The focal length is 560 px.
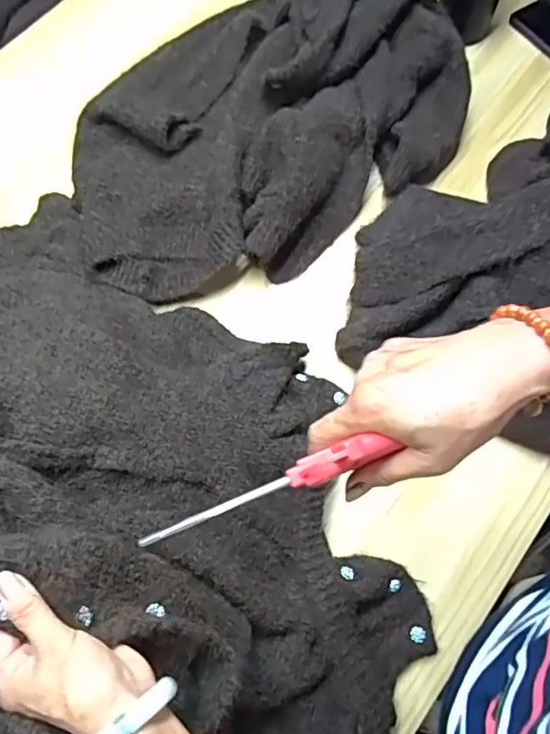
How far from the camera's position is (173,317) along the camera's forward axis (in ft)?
2.165

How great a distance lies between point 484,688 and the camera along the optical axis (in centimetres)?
38.3

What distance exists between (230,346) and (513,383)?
0.390 metres

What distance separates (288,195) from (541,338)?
442 millimetres

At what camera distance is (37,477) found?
0.411 m

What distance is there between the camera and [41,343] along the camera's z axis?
51.7 centimetres

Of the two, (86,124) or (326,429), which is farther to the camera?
(86,124)

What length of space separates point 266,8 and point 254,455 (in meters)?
0.678

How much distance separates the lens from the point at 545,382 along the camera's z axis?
0.306m

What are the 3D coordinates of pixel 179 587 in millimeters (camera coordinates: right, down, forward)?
(-75, 173, 407)

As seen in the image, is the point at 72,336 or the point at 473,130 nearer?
the point at 72,336

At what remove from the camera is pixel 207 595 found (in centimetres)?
46.1

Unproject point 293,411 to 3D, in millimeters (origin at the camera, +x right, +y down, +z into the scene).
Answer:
(16, 54, 603)

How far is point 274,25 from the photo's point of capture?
853 mm

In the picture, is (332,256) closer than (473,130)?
Yes

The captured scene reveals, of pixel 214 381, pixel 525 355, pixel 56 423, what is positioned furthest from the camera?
pixel 214 381

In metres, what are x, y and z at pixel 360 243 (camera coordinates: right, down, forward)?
(0.103, -0.147, 0.733)

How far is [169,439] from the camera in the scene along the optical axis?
48.8 cm

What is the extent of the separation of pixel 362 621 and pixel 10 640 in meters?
0.346

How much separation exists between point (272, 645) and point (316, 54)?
0.704 m

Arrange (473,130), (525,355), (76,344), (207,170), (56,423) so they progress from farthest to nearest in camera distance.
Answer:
1. (473,130)
2. (207,170)
3. (76,344)
4. (56,423)
5. (525,355)

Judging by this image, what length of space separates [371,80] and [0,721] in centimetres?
82.8

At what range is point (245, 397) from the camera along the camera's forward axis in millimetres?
590
